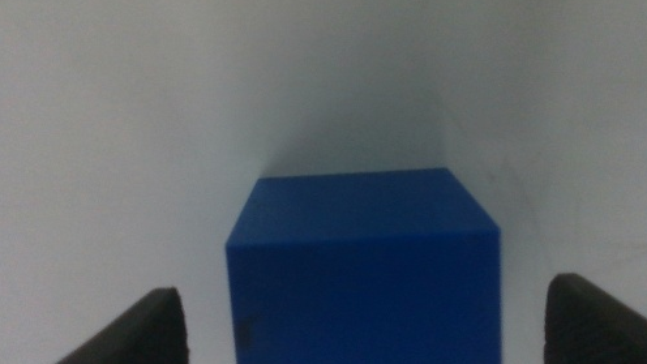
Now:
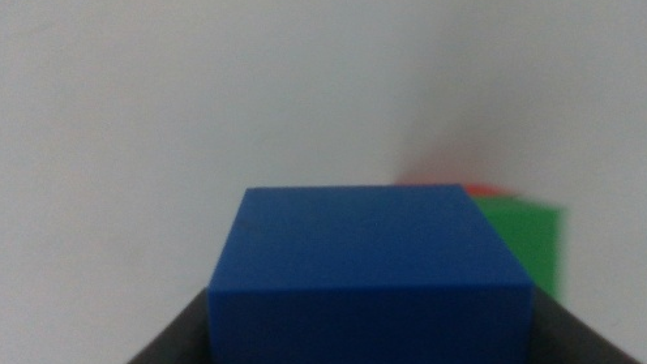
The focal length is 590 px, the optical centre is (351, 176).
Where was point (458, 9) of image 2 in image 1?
out of view
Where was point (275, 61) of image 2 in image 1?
out of view
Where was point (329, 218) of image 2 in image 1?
moved
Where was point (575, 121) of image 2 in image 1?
out of view
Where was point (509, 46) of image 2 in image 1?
out of view
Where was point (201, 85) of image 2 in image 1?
out of view
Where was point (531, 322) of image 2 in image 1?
on the gripper
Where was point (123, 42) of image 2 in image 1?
out of view
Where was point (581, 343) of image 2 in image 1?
on the gripper
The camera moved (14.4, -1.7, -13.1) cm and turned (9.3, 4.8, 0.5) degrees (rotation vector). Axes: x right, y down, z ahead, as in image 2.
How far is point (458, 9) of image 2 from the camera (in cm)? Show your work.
Same point in image 1: out of view, so can't triangulate
Depth ≈ 30.4 cm
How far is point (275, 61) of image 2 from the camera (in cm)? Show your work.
Same point in image 1: out of view, so can't triangulate
Depth ≈ 29.4 cm
